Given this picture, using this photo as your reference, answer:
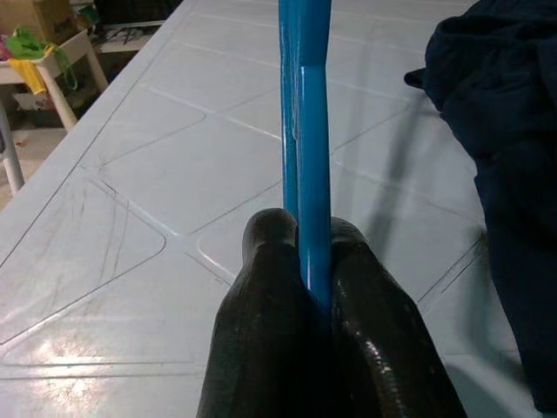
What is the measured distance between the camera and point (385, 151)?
235 millimetres

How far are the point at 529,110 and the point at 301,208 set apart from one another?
17.0 centimetres

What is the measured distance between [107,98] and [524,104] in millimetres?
327

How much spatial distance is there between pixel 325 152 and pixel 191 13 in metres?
0.586

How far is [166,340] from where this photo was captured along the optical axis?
14.3cm

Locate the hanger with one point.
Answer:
(305, 131)

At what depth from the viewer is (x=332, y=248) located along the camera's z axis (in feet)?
0.241

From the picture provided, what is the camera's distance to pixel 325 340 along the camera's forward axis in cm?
6.7

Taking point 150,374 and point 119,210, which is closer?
point 150,374

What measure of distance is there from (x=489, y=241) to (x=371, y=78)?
20.6 centimetres

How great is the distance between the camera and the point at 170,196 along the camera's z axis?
213 mm

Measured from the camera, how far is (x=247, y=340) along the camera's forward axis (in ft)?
0.187

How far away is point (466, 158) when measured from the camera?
225mm

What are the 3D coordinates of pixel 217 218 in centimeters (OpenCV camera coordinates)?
(-3.6, 0.6, 19.6)

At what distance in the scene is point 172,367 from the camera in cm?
13.4

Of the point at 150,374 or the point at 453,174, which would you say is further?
the point at 453,174

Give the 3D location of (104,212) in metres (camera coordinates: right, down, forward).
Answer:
(-0.104, 0.002, 0.205)

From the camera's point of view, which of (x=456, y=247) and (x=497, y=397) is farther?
(x=456, y=247)
